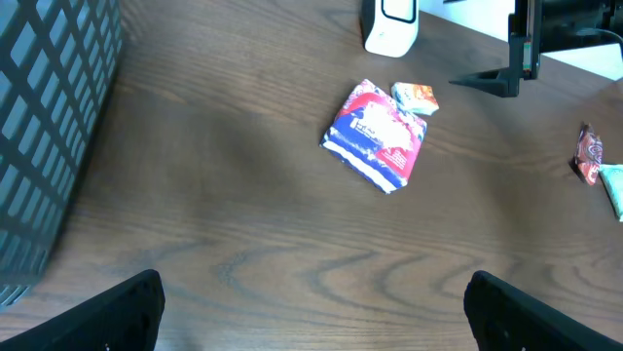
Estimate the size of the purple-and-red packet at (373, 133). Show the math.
Actual size ≈ 13.5 cm
Endpoints: (341, 110), (413, 163)
Size in pixels = sqrt((413 - 341)^2 + (163 - 110)^2) = 89 px
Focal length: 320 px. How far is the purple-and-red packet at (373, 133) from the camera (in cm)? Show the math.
Distance from the camera = focal length * actual size / size in pixels = 320 * 13.5 / 89 = 48.5 cm
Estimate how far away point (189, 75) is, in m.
0.438
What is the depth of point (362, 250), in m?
0.444
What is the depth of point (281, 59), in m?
0.504
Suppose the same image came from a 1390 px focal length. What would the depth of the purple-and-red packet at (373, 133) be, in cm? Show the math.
Distance from the camera = focal length * actual size / size in pixels = 1390 * 13.5 / 89 = 210.8 cm
